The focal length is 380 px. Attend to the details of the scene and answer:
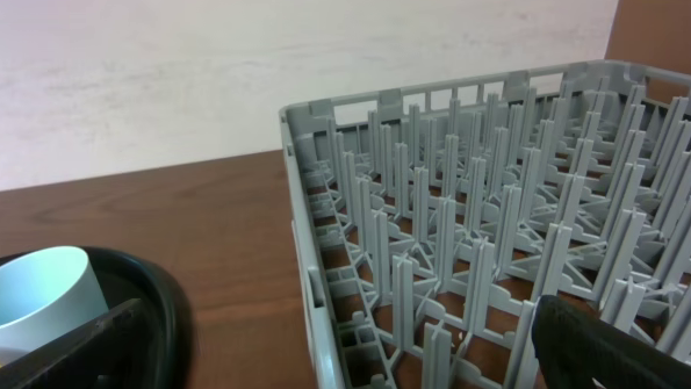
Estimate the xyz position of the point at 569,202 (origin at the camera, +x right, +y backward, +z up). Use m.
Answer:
(0.179, -0.301, -0.006)

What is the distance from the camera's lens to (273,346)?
0.957 feet

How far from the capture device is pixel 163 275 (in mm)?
373

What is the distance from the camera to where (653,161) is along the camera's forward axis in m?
0.421

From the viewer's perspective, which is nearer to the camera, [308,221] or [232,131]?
[308,221]

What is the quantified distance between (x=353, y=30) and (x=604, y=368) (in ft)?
1.799

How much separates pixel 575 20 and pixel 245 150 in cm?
55.6

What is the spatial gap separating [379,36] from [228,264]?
38.6 centimetres

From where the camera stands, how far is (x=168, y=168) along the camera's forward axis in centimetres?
58.8

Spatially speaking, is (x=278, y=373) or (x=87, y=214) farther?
(x=87, y=214)

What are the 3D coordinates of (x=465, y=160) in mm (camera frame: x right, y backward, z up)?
(153, -482, 43)

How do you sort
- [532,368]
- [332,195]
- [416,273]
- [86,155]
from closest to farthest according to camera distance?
[532,368] < [416,273] < [332,195] < [86,155]

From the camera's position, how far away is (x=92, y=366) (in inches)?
2.60

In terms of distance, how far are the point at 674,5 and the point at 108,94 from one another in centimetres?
78.9

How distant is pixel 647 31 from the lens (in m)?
0.545

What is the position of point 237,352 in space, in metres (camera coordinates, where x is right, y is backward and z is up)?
(-0.083, -0.289, -0.122)

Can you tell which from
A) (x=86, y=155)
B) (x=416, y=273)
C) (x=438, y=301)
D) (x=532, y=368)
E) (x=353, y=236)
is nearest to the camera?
(x=532, y=368)

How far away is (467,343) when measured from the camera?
261mm

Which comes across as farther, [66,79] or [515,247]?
[66,79]

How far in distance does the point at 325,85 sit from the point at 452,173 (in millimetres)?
267

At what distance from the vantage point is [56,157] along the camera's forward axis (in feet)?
1.841

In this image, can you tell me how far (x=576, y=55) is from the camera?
0.609 meters

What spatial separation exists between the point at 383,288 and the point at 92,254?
0.304 meters
